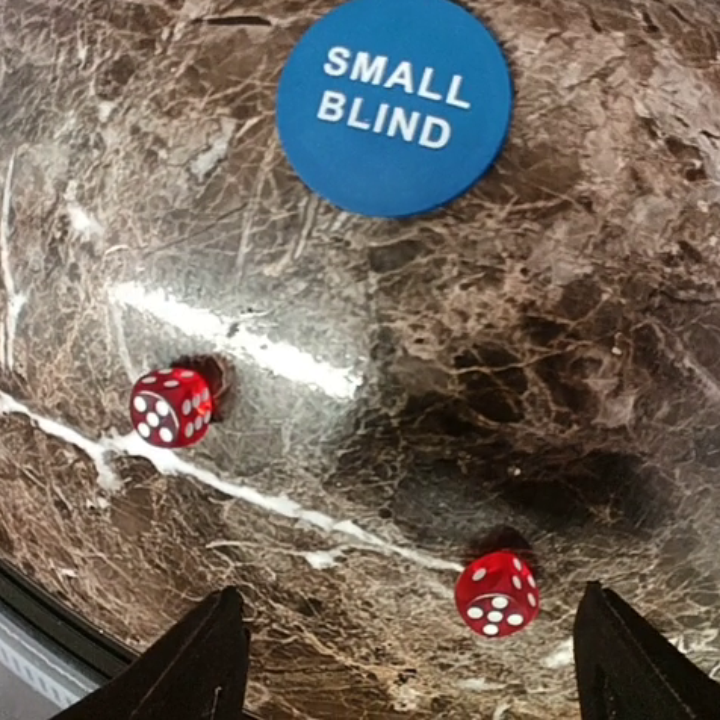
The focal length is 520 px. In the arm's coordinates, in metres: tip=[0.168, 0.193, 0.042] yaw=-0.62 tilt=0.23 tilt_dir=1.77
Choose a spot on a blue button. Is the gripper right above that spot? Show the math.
Blue button: at (395, 100)
Spot straight below the gripper: (434, 527)
Error right in the image ≈ -0.007 m
Error up in the image ≈ 0.098 m
Image right, in the arm's axes = (cos(yaw), sin(yaw)) = (cos(-0.62), sin(-0.62)) = (0.814, -0.581)
Image up, in the arm's axes = (-sin(yaw), cos(yaw)) = (0.581, 0.814)
Move = error right · image right + error up · image up = -0.007 · (0.814, -0.581) + 0.098 · (0.581, 0.814) = (0.051, 0.084) m
New position = tip + move = (0.168, 0.193) + (0.051, 0.084) = (0.219, 0.277) m
Distance to move = √(0.051² + 0.084²) = 0.098 m
Lined up (within 0.02 m)? 0.098 ≥ 0.02, so no
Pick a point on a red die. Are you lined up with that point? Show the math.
Red die: at (495, 592)
Spot straight below the gripper: (434, 527)
Error right in the image ≈ 0.017 m
Error up in the image ≈ -0.008 m
Image right, in the arm's axes = (cos(yaw), sin(yaw)) = (cos(-0.62), sin(-0.62)) = (0.814, -0.581)
Image up, in the arm's axes = (-sin(yaw), cos(yaw)) = (0.581, 0.814)
Move = error right · image right + error up · image up = 0.017 · (0.814, -0.581) + (-0.008) · (0.581, 0.814) = (0.009, -0.016) m
New position = tip + move = (0.168, 0.193) + (0.009, -0.016) = (0.177, 0.177) m
Distance to move = √(0.009² + (-0.016)²) = 0.018 m
Lined up (within 0.02 m)? 0.018 < 0.02, so yes
